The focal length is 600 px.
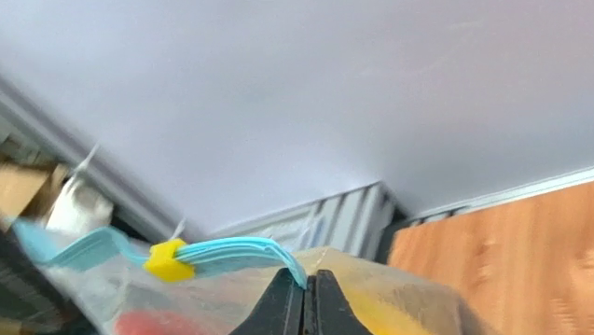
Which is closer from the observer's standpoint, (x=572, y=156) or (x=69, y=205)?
(x=572, y=156)

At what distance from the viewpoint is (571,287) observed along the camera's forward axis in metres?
0.367

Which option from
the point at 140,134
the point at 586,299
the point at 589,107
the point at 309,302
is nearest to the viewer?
the point at 309,302

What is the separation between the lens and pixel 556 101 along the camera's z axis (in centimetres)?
45.4

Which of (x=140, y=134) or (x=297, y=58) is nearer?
(x=297, y=58)

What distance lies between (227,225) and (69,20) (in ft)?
0.962

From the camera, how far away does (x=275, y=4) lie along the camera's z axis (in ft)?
1.577

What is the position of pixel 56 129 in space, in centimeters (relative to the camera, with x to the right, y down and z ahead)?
(-27.1, -4.2, 68.3)

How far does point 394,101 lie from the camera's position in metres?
0.508

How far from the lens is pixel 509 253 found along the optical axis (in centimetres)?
42.0

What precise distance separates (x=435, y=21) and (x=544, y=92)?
0.099 metres

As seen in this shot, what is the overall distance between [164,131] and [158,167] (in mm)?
68

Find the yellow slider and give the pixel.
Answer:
(163, 258)

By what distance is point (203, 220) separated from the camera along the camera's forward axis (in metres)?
0.744

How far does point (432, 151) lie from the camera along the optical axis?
21.06 inches

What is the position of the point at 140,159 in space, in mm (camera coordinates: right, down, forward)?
(-180, -9, 694)

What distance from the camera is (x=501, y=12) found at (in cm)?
42.0

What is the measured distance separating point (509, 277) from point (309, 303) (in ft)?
1.062
